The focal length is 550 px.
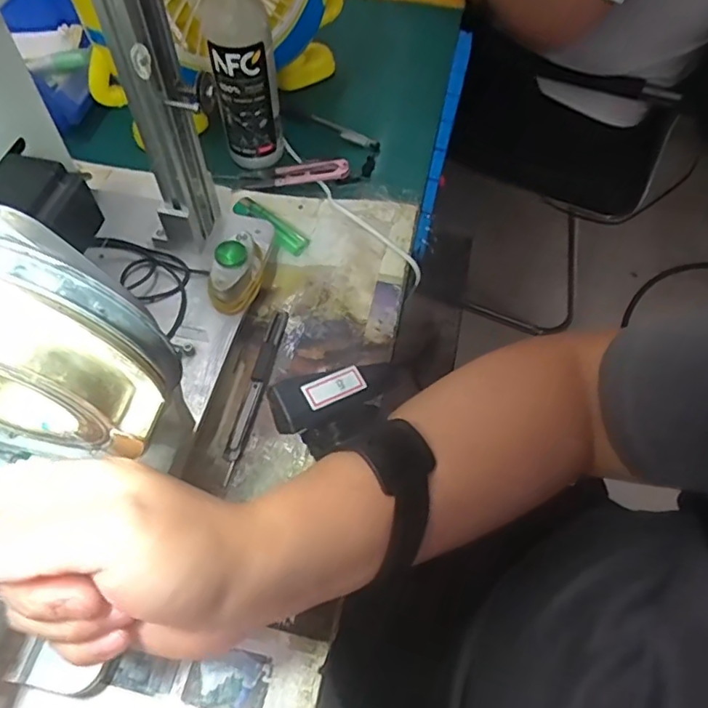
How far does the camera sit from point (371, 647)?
19.64 inches

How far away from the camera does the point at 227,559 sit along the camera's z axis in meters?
0.22

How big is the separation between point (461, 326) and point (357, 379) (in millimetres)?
991

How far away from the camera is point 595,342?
341 mm

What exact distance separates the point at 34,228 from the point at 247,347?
21.4 cm

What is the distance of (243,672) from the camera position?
30.7 centimetres

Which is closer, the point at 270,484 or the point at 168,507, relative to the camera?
the point at 168,507

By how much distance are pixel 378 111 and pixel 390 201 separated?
0.23m

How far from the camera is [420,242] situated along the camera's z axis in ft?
1.51

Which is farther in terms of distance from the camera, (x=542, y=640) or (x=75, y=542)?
(x=542, y=640)

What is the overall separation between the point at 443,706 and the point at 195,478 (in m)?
0.32

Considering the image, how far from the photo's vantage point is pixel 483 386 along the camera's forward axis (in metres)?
0.33

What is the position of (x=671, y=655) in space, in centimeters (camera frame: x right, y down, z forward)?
(15.8, 15.0, 27.1)

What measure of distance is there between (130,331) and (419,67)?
0.54 m

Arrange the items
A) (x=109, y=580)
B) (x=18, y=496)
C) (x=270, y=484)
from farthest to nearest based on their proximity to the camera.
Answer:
(x=270, y=484)
(x=18, y=496)
(x=109, y=580)

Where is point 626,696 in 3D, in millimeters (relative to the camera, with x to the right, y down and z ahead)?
(140, 176, 281)

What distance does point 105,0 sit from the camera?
283 mm

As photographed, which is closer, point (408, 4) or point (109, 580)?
point (109, 580)

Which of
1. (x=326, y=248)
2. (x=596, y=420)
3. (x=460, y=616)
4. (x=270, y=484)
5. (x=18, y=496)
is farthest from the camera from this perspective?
(x=460, y=616)

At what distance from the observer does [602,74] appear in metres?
0.76

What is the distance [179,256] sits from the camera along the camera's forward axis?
43.5 cm

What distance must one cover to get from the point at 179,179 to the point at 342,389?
20.2cm

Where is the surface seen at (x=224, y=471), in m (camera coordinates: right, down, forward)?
(-0.087, 0.078, 0.365)
